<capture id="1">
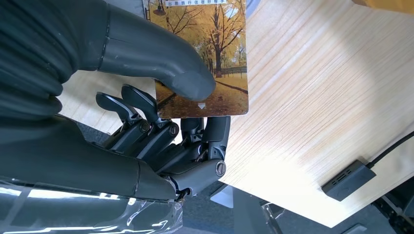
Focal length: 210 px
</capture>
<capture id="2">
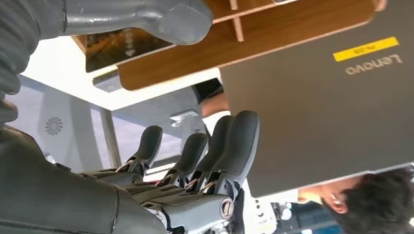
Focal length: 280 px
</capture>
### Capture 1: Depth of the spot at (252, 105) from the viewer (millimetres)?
285 mm

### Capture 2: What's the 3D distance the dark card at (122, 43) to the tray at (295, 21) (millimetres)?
124 mm

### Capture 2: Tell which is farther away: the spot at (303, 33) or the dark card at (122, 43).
the spot at (303, 33)

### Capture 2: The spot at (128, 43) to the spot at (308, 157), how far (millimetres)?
233 mm

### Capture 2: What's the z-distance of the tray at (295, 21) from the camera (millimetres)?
204 mm

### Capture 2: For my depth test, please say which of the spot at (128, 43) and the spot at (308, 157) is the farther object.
the spot at (308, 157)

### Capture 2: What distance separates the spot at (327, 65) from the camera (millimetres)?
346 mm

